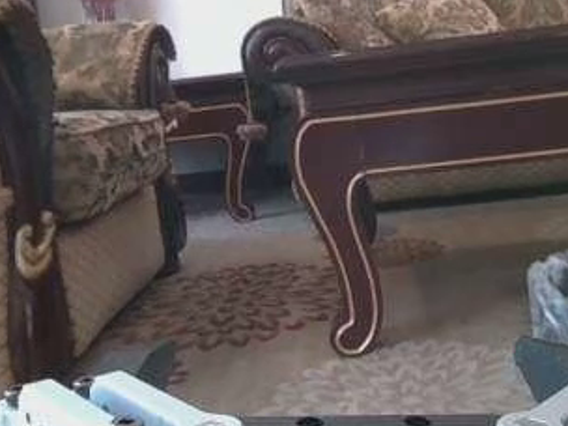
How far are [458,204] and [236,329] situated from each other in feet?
3.757

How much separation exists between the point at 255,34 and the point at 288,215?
0.626 metres

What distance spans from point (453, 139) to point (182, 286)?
0.886 m

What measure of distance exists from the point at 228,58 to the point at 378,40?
38.12 inches

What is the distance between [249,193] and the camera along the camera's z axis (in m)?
2.805

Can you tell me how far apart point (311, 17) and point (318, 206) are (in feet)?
4.509

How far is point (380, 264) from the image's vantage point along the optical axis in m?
1.791

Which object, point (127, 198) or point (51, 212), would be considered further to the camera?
point (127, 198)

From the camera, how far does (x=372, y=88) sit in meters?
1.163

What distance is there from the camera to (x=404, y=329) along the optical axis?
1349 millimetres

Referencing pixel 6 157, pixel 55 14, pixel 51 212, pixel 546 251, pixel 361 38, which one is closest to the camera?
pixel 6 157

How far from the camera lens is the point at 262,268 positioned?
188.7 cm

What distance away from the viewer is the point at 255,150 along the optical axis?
2.568 metres

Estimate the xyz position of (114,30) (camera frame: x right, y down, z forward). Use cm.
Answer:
(-42.0, -45.5, 183.3)

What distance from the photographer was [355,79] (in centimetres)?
115.4

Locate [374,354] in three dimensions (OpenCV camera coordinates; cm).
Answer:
(15.5, 23.9, 125.9)

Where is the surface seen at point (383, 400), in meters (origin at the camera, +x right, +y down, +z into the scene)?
(0.146, 0.273, 1.078)

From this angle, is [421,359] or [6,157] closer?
[6,157]

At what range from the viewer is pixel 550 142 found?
115.6 cm

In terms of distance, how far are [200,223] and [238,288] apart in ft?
2.836

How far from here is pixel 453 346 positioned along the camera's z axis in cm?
124.1

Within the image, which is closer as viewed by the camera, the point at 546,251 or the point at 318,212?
the point at 318,212

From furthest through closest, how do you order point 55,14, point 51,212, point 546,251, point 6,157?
1. point 55,14
2. point 546,251
3. point 51,212
4. point 6,157
